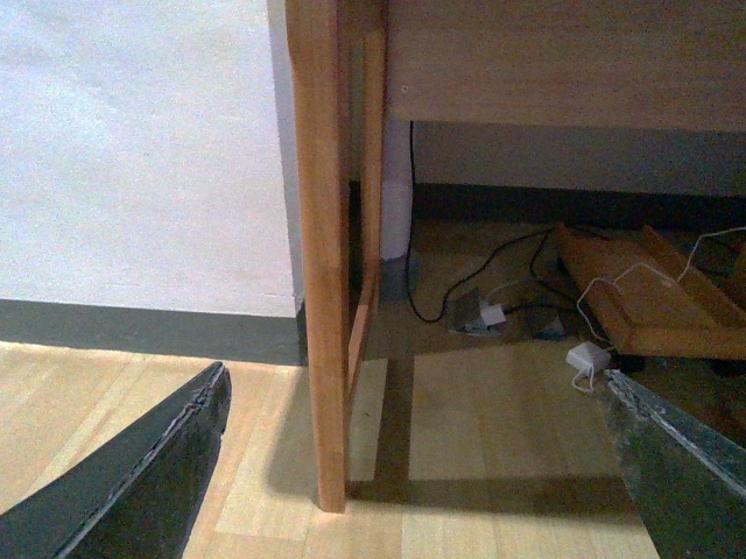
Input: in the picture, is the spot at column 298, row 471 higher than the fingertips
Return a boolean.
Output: false
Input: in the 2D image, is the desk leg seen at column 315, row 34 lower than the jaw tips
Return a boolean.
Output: false
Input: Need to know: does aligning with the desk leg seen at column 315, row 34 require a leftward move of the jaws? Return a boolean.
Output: true
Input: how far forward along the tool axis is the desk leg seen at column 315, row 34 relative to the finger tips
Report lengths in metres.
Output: 0.288 metres
